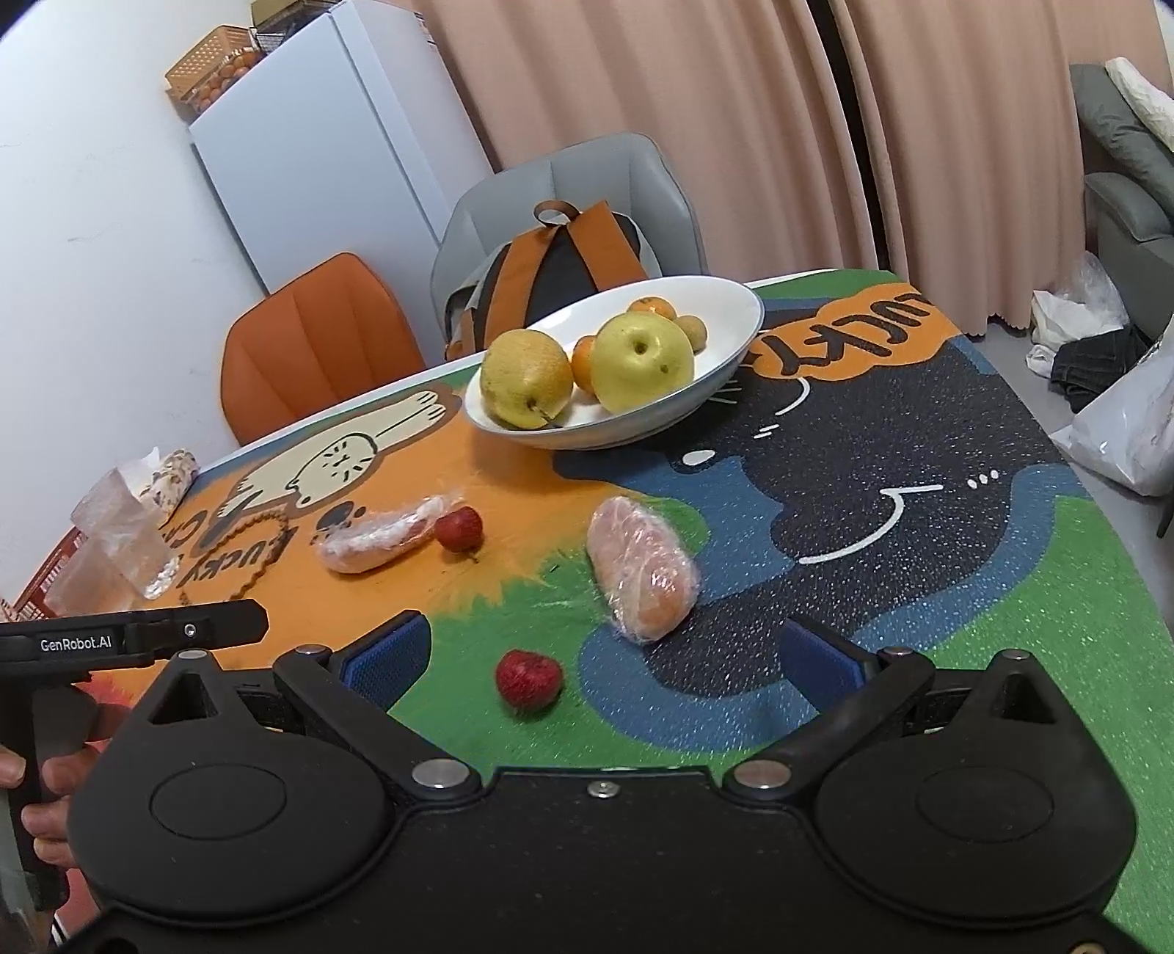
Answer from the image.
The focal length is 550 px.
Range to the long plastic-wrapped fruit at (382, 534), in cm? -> Its depth is about 29.9 centimetres.
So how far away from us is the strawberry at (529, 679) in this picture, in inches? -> Depth: 7.5 inches.
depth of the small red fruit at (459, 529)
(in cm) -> It's 28.0 centimetres away.
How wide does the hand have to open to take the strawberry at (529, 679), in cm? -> 2.6 centimetres, roughly.
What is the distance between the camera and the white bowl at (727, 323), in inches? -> The white bowl at (727, 323) sits about 13.7 inches away.
